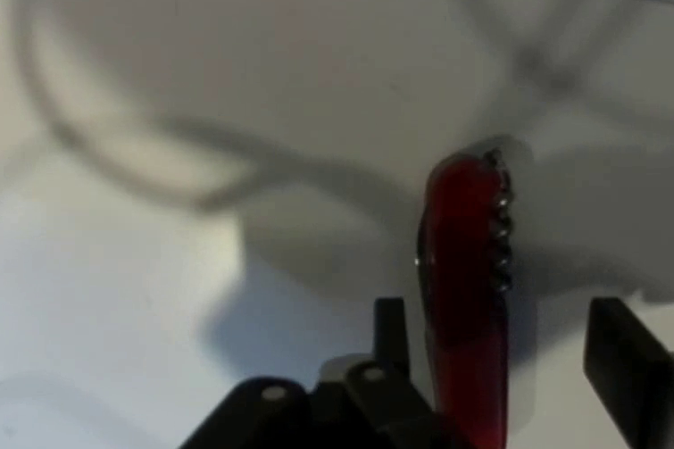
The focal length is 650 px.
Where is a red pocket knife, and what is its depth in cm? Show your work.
Pixel: (464, 228)
Edges: (424, 306), (505, 307)
Size in pixels = √((505 − 424)² + (307 − 306)²) = 81 px
Physical size ≈ 2.2 cm
Depth = focal length × physical size ÷ size in pixels = 650 × 2.2 ÷ 81 = 17.7 cm
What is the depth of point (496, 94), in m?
0.172
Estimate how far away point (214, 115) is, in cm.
17.0
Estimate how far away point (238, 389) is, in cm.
11.9
